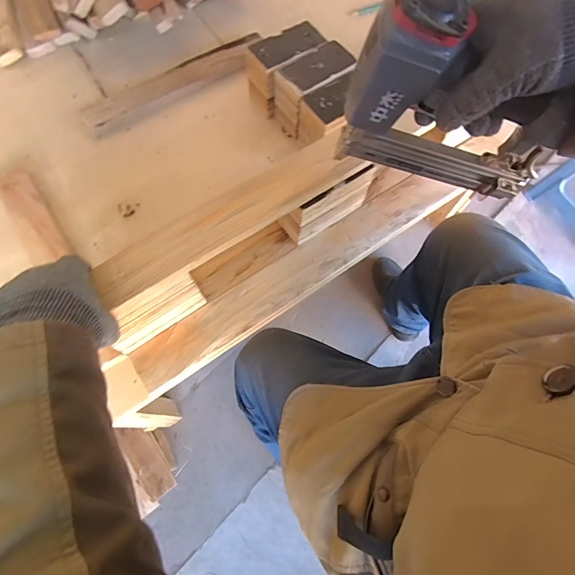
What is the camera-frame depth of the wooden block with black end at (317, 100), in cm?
58.3
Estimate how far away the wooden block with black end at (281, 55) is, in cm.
59.2
